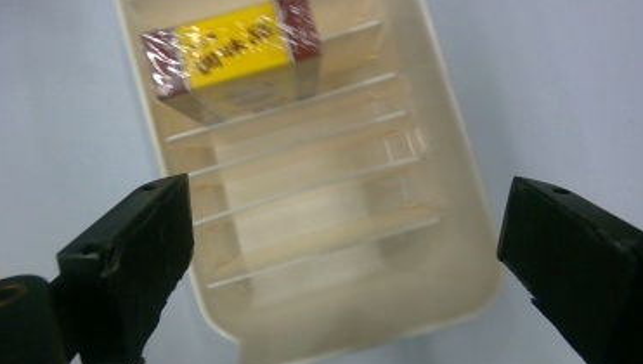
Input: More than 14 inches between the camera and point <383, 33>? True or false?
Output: false
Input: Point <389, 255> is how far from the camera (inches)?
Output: roughly 9.8 inches
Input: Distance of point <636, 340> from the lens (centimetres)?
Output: roughly 6.5 centimetres
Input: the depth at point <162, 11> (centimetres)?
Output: roughly 20.1 centimetres
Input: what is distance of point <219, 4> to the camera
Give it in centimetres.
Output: roughly 20.1 centimetres
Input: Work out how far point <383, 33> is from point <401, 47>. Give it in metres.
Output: roughly 0.016 metres
